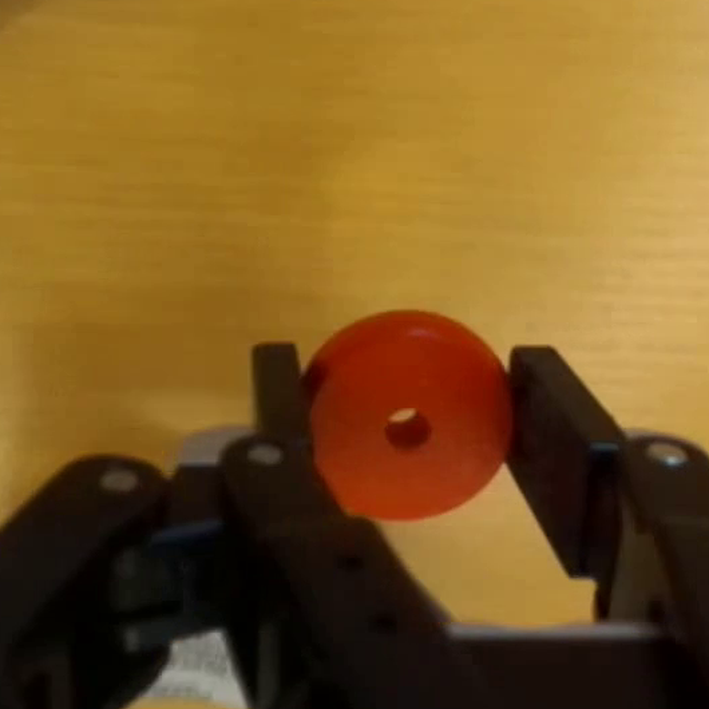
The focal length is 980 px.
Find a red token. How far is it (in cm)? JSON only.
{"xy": [410, 376], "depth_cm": 16.3}
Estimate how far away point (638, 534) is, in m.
0.11
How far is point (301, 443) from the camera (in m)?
0.13
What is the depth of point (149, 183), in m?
0.21
